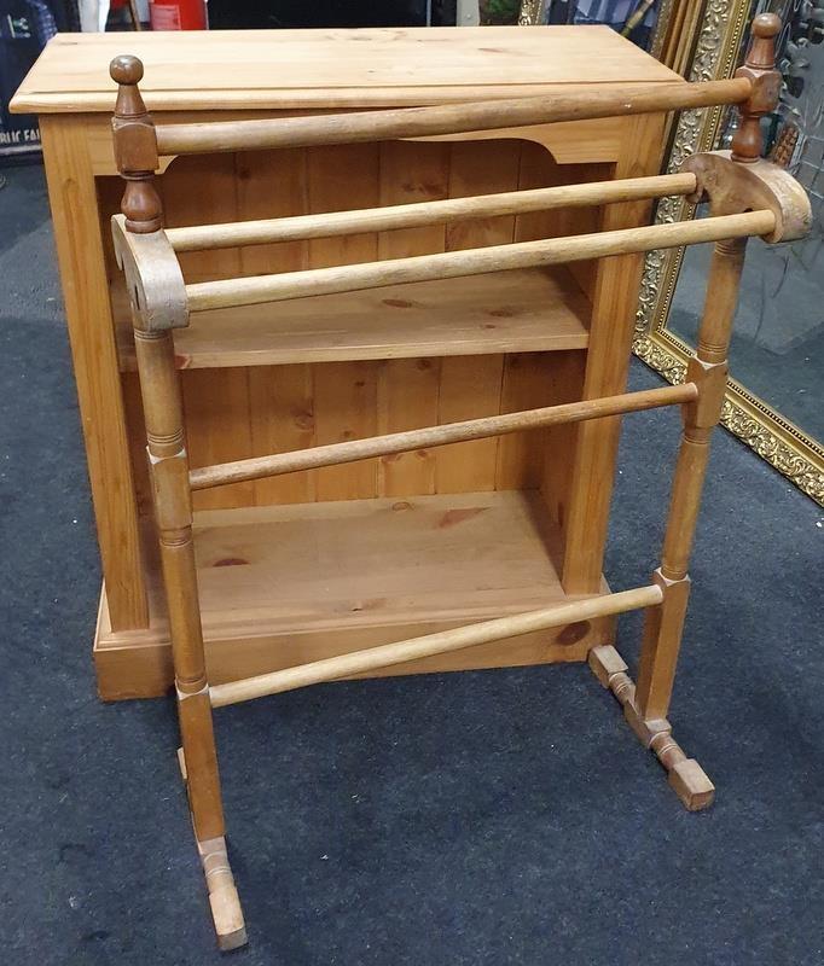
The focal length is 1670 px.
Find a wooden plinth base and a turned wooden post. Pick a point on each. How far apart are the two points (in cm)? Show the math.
Wooden plinth base: pixel (355, 588), depth ≈ 230.7 cm
Turned wooden post: pixel (170, 461), depth ≈ 175.1 cm
Gap across the image ≈ 24.3 cm
Depth gap = 230.7 − 175.1 = 55.6 cm
Total distance = √(gap across the image² + depth gap²) = √(24.3² + 55.6²) = 60.7 cm
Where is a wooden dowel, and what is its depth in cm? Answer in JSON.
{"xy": [442, 116], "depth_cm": 167.4}
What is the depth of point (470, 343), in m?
2.044
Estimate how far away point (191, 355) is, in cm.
198.7
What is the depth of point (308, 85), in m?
1.883
